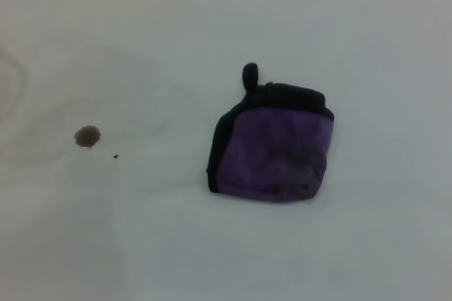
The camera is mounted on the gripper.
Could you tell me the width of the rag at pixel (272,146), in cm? around 10.8 centimetres
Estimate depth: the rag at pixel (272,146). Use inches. around 21.7 inches
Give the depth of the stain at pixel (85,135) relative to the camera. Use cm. around 59.4 centimetres
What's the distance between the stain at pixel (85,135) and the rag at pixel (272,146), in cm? around 18.6 centimetres
